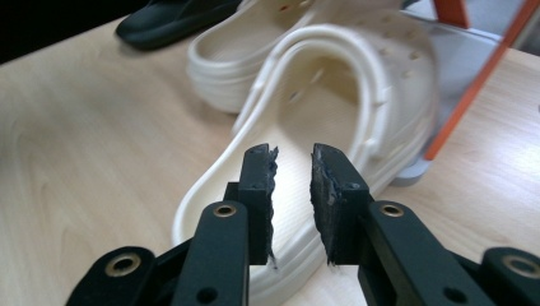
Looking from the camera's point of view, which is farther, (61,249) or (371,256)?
(61,249)

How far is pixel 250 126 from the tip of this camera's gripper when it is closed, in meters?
0.096

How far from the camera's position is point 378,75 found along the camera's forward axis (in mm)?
155

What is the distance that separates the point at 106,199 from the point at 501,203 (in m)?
0.309

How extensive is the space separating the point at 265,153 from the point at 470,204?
0.622 feet

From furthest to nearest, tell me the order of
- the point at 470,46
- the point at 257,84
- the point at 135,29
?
the point at 135,29, the point at 470,46, the point at 257,84

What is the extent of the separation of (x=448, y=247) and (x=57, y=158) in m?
0.339

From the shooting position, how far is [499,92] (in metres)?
0.277

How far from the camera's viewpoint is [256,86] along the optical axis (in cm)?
19.4

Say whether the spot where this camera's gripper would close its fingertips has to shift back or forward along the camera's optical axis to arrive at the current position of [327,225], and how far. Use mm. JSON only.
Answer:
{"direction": "back", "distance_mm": 30}

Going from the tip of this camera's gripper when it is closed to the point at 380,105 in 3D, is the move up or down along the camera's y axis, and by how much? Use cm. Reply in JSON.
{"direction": "up", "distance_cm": 3.3}

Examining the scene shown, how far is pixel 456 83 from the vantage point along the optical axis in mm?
276

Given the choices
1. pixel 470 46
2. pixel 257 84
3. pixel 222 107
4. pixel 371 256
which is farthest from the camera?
pixel 470 46

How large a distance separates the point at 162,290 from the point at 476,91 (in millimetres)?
230

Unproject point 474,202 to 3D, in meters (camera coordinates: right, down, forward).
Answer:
(0.153, 0.037, 0.205)

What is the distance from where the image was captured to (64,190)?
240 millimetres

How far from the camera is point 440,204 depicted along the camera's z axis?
8.13 inches

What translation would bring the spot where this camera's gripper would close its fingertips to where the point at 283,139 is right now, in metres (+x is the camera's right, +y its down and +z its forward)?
(0.002, -0.017, 0.111)

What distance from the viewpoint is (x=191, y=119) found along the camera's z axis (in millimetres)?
285

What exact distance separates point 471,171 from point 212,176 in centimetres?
20.7

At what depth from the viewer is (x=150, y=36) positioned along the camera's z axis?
14.10 inches

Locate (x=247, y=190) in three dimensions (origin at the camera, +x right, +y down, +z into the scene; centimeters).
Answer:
(-0.6, 1.0, 7.5)

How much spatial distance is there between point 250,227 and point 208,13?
0.379m

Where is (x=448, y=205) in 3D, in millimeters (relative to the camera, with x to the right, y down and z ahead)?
(134, 40, 205)

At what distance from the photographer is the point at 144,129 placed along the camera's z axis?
281 millimetres

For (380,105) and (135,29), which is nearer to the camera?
(380,105)
